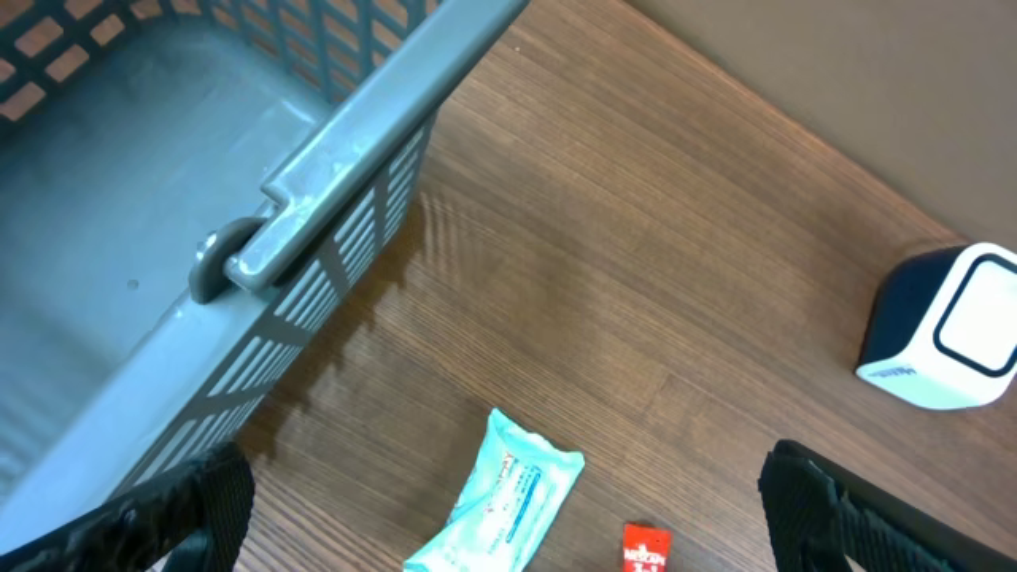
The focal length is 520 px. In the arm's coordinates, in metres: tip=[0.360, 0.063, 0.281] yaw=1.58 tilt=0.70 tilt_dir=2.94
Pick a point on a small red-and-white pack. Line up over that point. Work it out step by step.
Small red-and-white pack: at (647, 541)
Spot straight below the gripper: (435, 422)
Error right in the image ≈ 0.161 m
Error up in the image ≈ -0.085 m
Image right, in the arm's axes = (cos(yaw), sin(yaw)) = (cos(1.58), sin(1.58)) = (-0.009, 1.000)
Image up, in the arm's axes = (-sin(yaw), cos(yaw)) = (-1.000, -0.009)
Move = error right * image right + error up * image up = 0.161 * (-0.009, 1.000) + (-0.085) * (-1.000, -0.009) = (0.084, 0.162) m
New position = tip + move = (0.360, 0.063) + (0.084, 0.162) = (0.444, 0.225) m
Length of the move = sqrt(0.084^2 + 0.162^2) = 0.182 m
Lined up before moving (within 0.02 m)? 0.182 >= 0.02, so no
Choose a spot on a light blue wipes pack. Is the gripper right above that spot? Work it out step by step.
Light blue wipes pack: at (520, 482)
Spot straight below the gripper: (435, 422)
Error right in the image ≈ 0.059 m
Error up in the image ≈ -0.039 m
Image right, in the arm's axes = (cos(yaw), sin(yaw)) = (cos(1.58), sin(1.58)) = (-0.009, 1.000)
Image up, in the arm's axes = (-sin(yaw), cos(yaw)) = (-1.000, -0.009)
Move = error right * image right + error up * image up = 0.059 * (-0.009, 1.000) + (-0.039) * (-1.000, -0.009) = (0.038, 0.059) m
New position = tip + move = (0.360, 0.063) + (0.038, 0.059) = (0.398, 0.122) m
Length of the move = sqrt(0.038^2 + 0.059^2) = 0.070 m
Lined up (within 0.02 m)? 0.070 >= 0.02, so no
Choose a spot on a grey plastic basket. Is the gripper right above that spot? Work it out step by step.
Grey plastic basket: at (188, 104)
Spot straight below the gripper: (435, 422)
Error right in the image ≈ -0.186 m
Error up in the image ≈ 0.218 m
Image right, in the arm's axes = (cos(yaw), sin(yaw)) = (cos(1.58), sin(1.58)) = (-0.009, 1.000)
Image up, in the arm's axes = (-sin(yaw), cos(yaw)) = (-1.000, -0.009)
Move = error right * image right + error up * image up = -0.186 * (-0.009, 1.000) + 0.218 * (-1.000, -0.009) = (-0.216, -0.188) m
New position = tip + move = (0.360, 0.063) + (-0.216, -0.188) = (0.144, -0.125) m
Length of the move = sqrt((-0.216)^2 + (-0.188)^2) = 0.286 m
Lined up (within 0.02 m)? 0.286 >= 0.02, so no
